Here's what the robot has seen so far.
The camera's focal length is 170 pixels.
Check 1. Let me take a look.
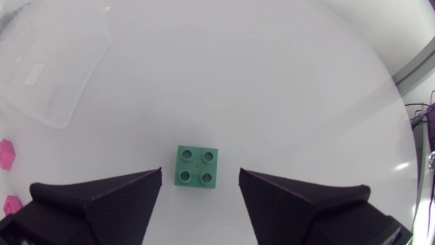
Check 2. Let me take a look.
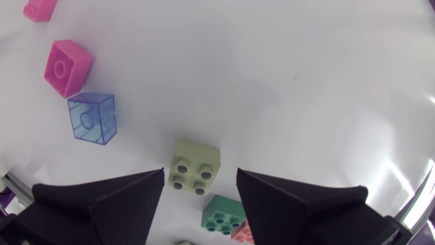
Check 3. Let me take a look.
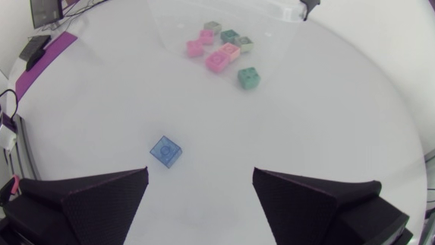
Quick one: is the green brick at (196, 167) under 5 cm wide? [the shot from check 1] yes
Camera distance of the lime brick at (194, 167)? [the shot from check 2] The camera is separated from the lime brick at (194, 167) by 11.1 cm.
